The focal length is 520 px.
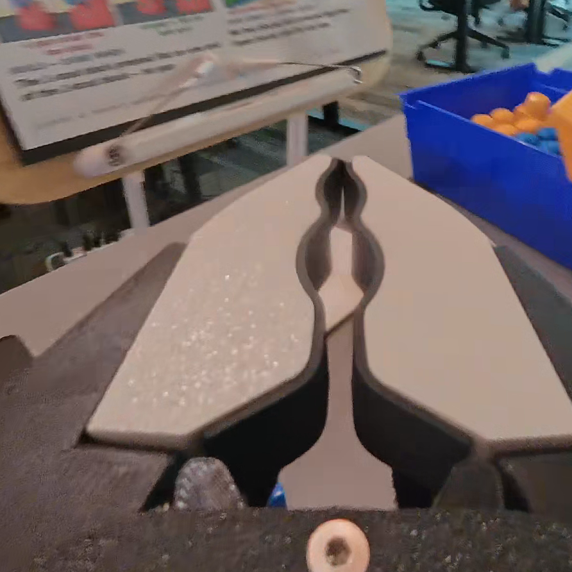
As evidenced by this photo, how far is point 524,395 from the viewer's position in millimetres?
69

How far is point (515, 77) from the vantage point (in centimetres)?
57.4

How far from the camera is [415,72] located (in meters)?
3.333

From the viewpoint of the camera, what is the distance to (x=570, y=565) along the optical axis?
5.1 cm

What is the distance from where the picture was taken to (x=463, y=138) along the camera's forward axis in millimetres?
460

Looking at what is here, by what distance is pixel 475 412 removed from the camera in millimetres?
68

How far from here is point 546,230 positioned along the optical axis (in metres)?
0.418
